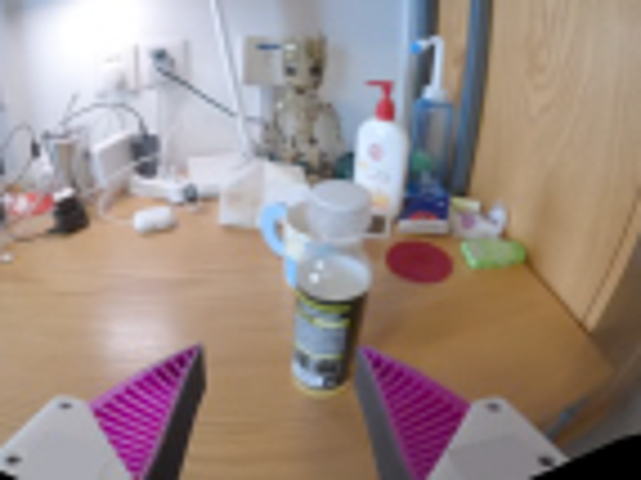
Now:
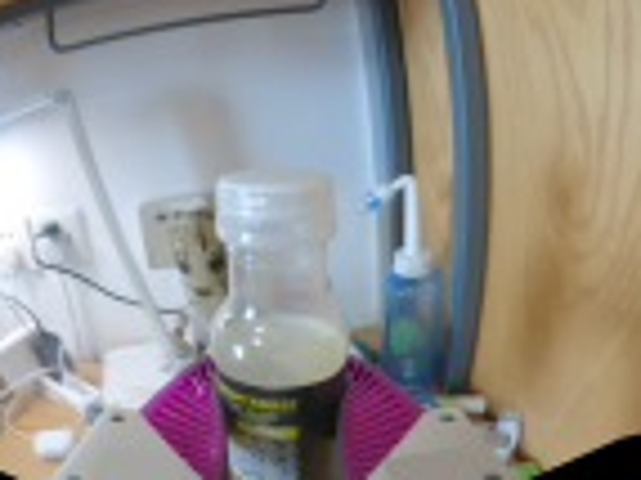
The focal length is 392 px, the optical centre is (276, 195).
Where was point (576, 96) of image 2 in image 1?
[541, 3]
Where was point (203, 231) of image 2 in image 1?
[312, 48]
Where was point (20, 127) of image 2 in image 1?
out of view
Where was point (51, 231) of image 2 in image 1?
[158, 55]
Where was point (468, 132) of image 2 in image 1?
[478, 15]
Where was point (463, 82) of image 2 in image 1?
out of view
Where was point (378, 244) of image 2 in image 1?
[404, 95]
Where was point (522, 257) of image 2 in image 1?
[506, 94]
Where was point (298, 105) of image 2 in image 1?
out of view
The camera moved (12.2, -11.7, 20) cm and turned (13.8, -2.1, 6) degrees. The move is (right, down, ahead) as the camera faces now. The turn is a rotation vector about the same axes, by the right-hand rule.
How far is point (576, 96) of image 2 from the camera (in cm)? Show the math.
Match in image 1: (541, 3)
Lens distortion: too large to triangulate
Depth by eye ~ 20.2 cm
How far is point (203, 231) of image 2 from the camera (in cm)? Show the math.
Match in image 1: (312, 48)
Lens distortion: too large to triangulate
Depth by eye ~ 36.6 cm
